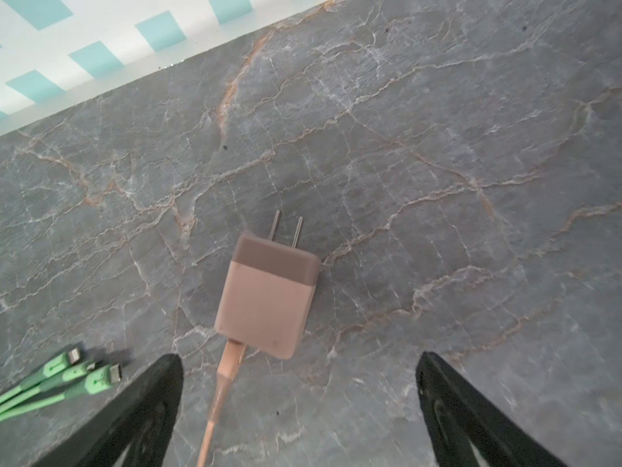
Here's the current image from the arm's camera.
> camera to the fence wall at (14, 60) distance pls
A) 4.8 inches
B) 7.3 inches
B) 7.3 inches
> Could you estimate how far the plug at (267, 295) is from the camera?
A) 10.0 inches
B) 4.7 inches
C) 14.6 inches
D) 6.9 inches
B) 4.7 inches
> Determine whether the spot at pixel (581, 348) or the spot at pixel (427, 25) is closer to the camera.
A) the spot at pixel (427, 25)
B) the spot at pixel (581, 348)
B) the spot at pixel (581, 348)
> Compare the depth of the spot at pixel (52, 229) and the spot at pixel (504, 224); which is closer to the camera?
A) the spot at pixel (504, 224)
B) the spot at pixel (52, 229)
A) the spot at pixel (504, 224)
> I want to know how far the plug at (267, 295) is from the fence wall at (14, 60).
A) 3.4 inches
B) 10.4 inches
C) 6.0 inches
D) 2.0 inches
B) 10.4 inches
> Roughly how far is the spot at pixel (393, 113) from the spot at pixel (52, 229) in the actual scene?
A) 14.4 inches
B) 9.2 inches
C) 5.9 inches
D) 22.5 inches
B) 9.2 inches
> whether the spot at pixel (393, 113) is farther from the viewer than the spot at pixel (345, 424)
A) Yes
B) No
A) Yes
